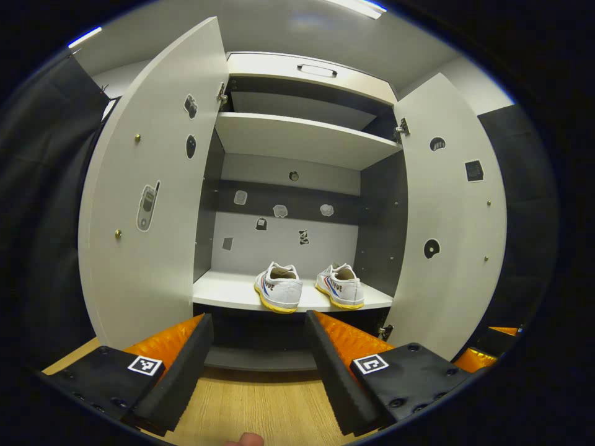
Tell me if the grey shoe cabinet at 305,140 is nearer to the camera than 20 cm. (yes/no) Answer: no
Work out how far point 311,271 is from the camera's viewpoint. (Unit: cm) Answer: roughly 67.0 cm
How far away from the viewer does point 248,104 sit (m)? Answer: roughly 0.535 m
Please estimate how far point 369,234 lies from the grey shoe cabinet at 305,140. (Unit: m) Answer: roughly 0.375 m
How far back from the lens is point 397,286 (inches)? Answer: roughly 16.2 in
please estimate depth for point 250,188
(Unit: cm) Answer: roughly 62.2 cm
